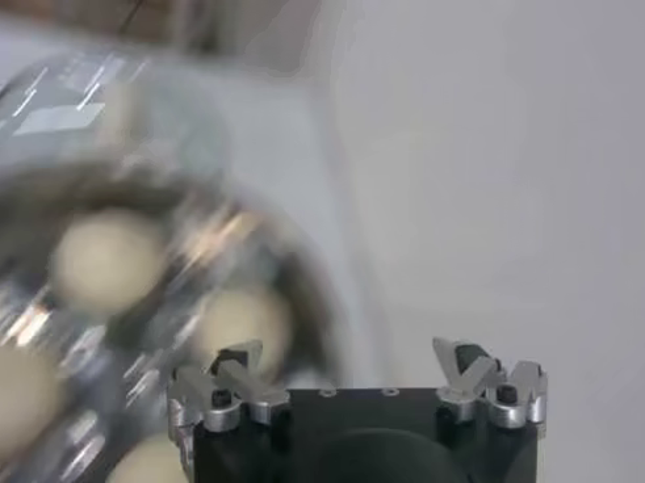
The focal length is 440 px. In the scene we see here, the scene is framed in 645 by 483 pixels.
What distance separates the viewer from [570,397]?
32.9 cm

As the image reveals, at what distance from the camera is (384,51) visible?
0.569 m

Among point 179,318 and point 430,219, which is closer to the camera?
point 179,318

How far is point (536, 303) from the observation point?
35.9 cm

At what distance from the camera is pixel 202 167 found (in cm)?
65.7

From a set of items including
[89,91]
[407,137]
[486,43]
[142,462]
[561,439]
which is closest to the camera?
[142,462]

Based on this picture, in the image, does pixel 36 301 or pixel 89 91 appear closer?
pixel 36 301

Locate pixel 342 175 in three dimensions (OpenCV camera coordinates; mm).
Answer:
(29, -97, 639)

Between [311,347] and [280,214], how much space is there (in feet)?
1.051

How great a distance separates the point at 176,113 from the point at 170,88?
59 millimetres

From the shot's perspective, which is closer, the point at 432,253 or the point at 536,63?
the point at 536,63

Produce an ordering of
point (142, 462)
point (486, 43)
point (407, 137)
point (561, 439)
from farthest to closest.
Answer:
point (407, 137)
point (486, 43)
point (561, 439)
point (142, 462)

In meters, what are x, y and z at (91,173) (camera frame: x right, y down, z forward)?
(-0.181, -0.053, 0.344)

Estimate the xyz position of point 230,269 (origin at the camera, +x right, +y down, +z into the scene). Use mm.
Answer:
(-81, 25, 386)

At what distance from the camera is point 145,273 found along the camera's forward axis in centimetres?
34.6

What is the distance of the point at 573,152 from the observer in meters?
0.339

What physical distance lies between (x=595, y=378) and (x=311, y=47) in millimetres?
659

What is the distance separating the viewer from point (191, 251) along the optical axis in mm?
383

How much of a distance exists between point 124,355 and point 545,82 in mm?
413

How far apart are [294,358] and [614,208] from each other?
0.888 feet

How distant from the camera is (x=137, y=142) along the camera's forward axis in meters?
0.638

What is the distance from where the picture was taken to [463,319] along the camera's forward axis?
0.427m

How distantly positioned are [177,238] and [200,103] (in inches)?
17.04
